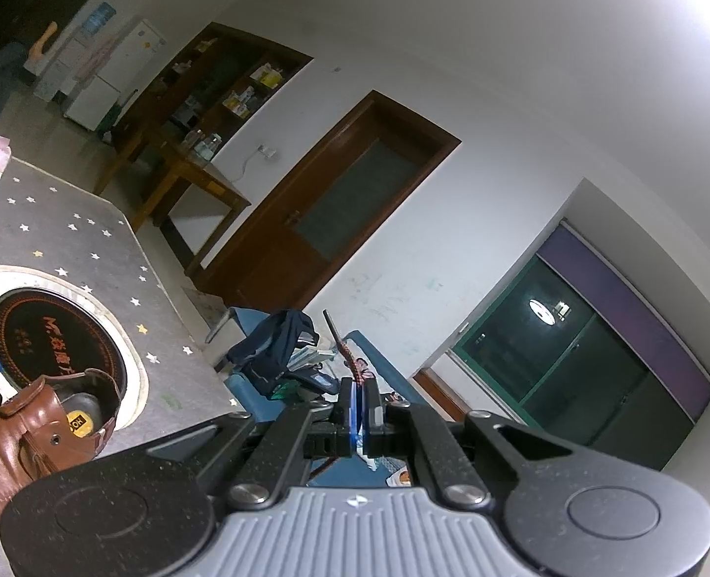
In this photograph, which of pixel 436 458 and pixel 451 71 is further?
pixel 451 71

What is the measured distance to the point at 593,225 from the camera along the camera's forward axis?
224.8cm

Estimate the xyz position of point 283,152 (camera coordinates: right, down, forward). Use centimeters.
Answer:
(-56.9, -108.4, 275.1)

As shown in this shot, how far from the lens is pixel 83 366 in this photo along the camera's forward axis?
40.3 centimetres

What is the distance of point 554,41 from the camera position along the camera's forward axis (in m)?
1.560

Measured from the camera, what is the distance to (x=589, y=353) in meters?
2.343

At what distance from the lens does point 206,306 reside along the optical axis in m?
2.588

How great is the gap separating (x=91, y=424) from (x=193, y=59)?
4.907 m

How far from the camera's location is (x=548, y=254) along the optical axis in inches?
100.57

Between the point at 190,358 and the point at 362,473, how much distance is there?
1.141 m

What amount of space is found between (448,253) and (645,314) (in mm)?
1752

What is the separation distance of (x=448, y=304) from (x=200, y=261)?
1942 mm

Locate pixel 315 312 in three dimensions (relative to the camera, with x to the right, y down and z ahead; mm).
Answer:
(-258, 152, 2355)

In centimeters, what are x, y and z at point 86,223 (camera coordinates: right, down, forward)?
(-63.4, -15.9, 68.6)

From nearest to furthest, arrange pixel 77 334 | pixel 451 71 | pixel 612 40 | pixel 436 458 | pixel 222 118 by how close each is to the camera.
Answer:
pixel 436 458
pixel 77 334
pixel 612 40
pixel 451 71
pixel 222 118

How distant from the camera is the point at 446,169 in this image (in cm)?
228.4

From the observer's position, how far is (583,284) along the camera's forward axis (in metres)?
2.426

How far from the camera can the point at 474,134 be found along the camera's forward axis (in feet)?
7.427

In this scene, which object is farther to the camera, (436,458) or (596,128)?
(596,128)

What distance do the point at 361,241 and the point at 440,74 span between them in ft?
4.886

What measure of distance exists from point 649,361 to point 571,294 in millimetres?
884

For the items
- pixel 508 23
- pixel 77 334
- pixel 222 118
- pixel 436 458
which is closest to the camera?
pixel 436 458

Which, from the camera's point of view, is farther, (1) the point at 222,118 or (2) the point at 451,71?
(1) the point at 222,118
